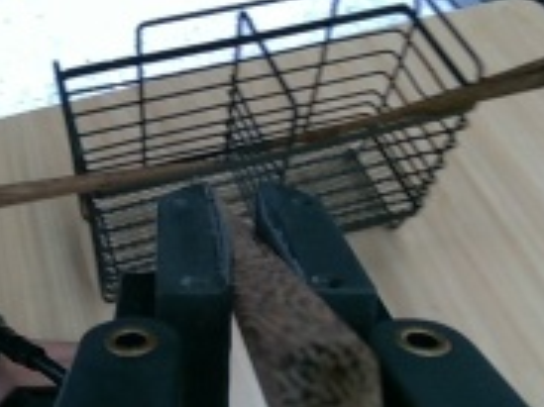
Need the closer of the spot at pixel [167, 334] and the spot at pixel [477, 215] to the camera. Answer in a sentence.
That would be the spot at pixel [167, 334].
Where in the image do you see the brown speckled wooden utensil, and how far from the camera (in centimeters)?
[298, 349], 7.0 cm
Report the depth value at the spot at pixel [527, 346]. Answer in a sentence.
The spot at pixel [527, 346] sits about 40.6 cm away.
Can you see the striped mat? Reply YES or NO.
NO
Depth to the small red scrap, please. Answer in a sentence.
I don't see any small red scrap in this image.
